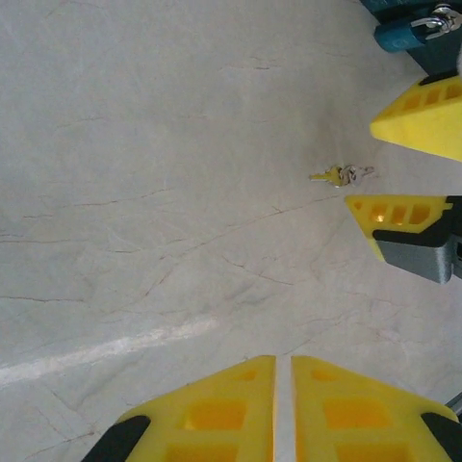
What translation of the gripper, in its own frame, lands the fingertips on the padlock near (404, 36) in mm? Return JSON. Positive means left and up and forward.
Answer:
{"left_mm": -78, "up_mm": 80, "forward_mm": 199}
